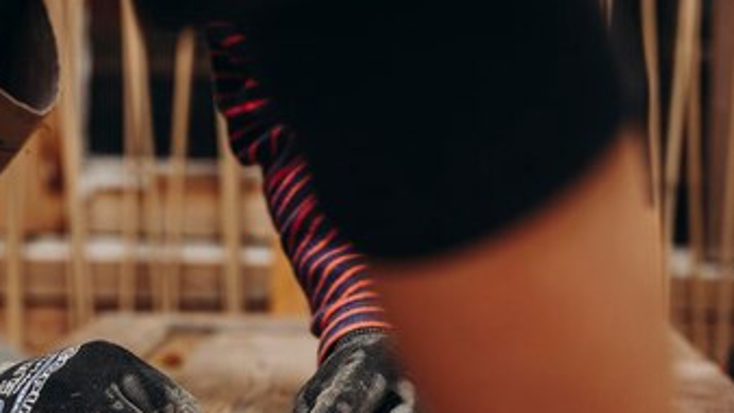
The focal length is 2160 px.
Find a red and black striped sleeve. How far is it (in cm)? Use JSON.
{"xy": [292, 198], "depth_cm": 152.5}
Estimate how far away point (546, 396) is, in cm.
81.5
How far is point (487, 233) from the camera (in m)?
0.81
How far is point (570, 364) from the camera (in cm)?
81.3
